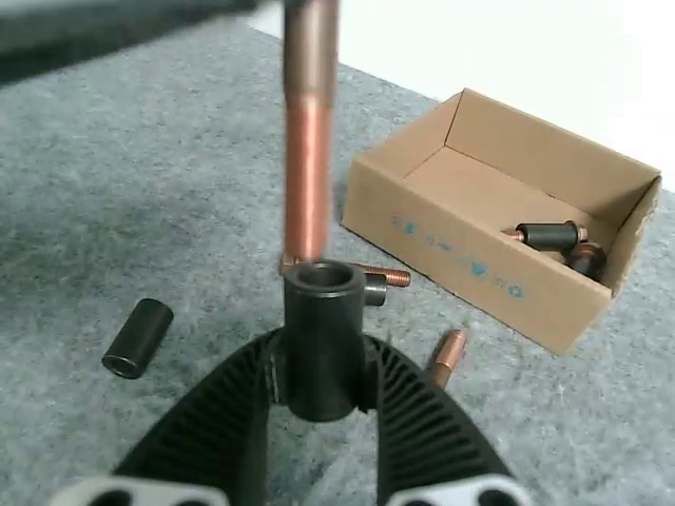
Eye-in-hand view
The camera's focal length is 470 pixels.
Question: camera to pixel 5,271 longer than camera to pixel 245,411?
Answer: Yep.

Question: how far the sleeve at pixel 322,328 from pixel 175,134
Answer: Roughly 301 millimeters.

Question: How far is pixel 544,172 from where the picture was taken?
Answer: It's about 355 millimeters away.

